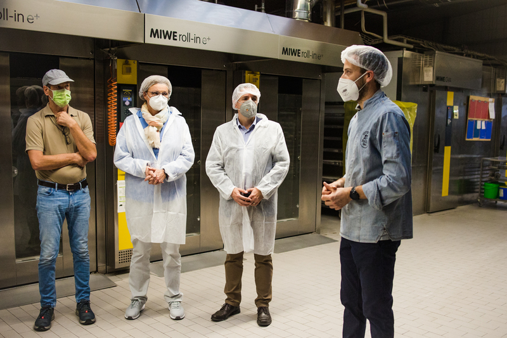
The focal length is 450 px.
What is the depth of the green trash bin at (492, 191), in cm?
815.6
